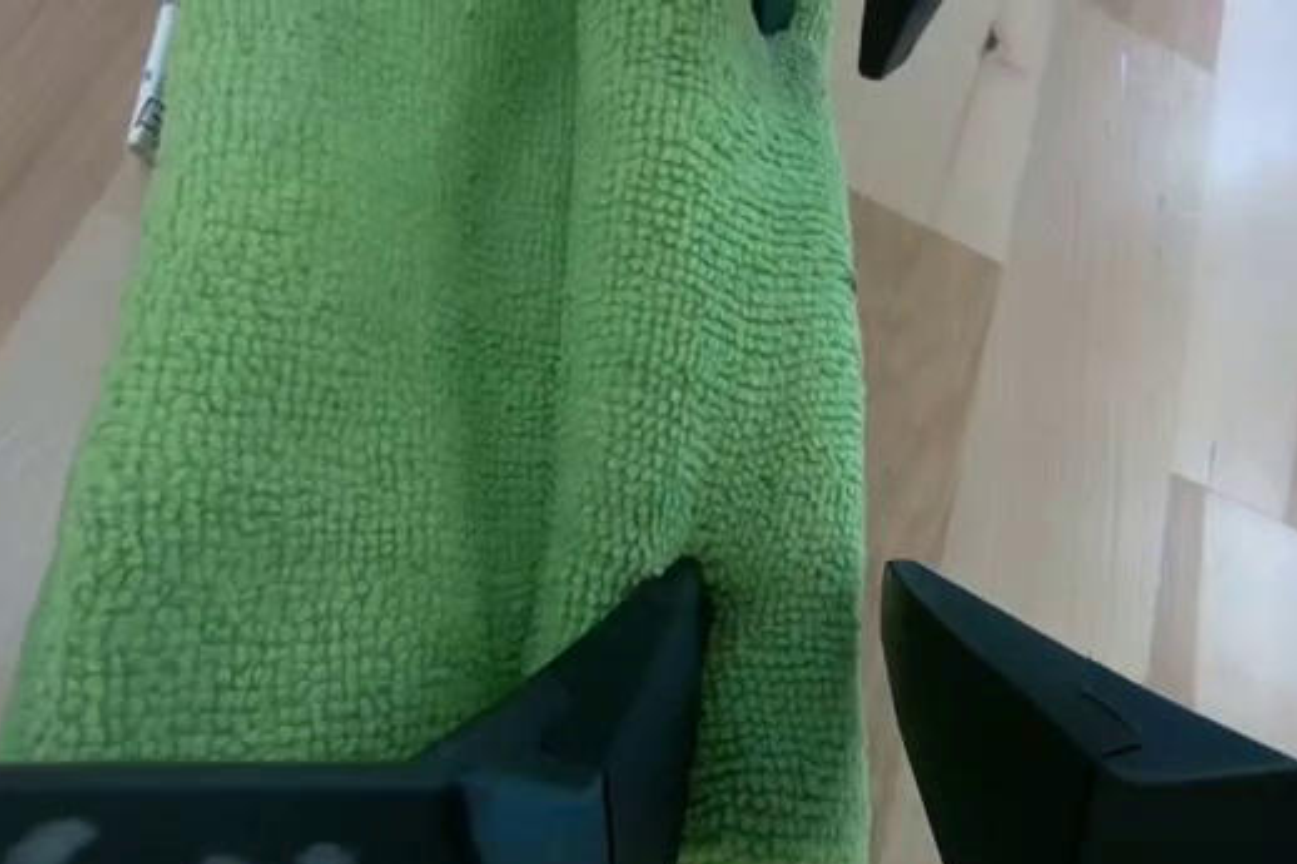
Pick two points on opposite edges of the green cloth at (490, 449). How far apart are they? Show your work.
Physical size ≈ 10.0 cm
Opposite edges: (81, 449), (862, 449)
Apparent size = 862 - 81 = 781 px
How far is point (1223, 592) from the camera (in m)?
0.158
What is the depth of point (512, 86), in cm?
13.6
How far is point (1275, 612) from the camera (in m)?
0.160
